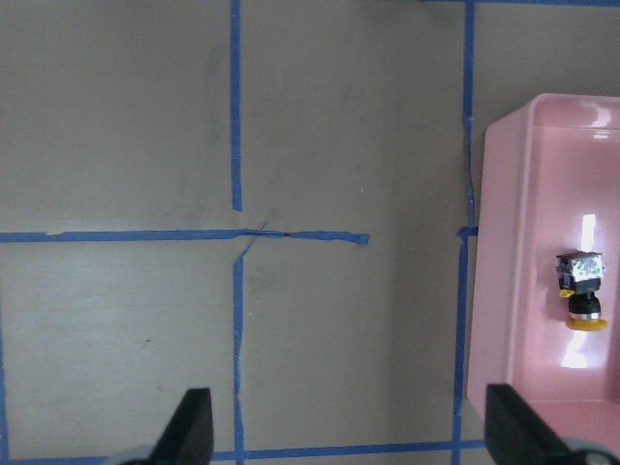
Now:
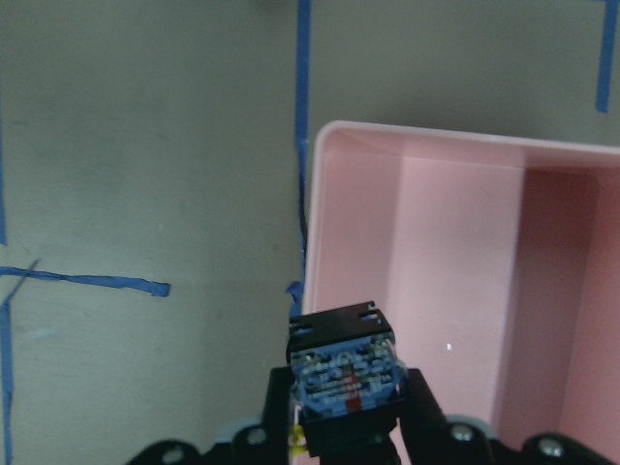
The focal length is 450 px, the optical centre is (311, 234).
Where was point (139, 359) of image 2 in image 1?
[344, 297]
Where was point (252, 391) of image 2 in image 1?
[432, 317]
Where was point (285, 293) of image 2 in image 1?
[456, 236]
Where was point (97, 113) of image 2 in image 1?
[314, 105]
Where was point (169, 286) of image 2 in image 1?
[368, 236]
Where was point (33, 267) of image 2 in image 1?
[263, 228]
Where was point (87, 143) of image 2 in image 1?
[307, 128]
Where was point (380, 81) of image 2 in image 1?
[523, 72]
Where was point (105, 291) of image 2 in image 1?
[318, 243]
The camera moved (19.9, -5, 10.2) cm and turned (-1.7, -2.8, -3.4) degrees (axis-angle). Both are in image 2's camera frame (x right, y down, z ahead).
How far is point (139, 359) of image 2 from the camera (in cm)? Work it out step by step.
Match in image 1: (344, 297)
Lens distortion: small
With the camera's turn undone = (344, 297) rotated by (1.7, 2.8, 3.4) degrees = (363, 286)
Disparity in x = 363 - 139 = 224 px
Pixels from centre = 363 - 311 = 52 px
Depth = (focal length × move right - pixels from centre × move ahead) / disparity = (450 × 19.9 - 52 × 10.2) / 224 = (8955 - 530.4) / 224 = 8424.6 / 224 = 37.6 cm
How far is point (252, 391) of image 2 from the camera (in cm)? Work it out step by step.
Match in image 1: (432, 317)
Lens distortion: small
With the camera's turn undone = (432, 317) rotated by (1.7, 2.8, 3.4) degrees = (450, 312)
Disparity in x = 450 - 252 = 198 px
Pixels from centre = 450 - 311 = 139 px
Depth = (focal length × move right - pixels from centre × move ahead) / disparity = (450 × 19.9 - 139 × 10.2) / 198 = (8955 - 1417.8) / 198 = 7537.2 / 198 = 38.1 cm
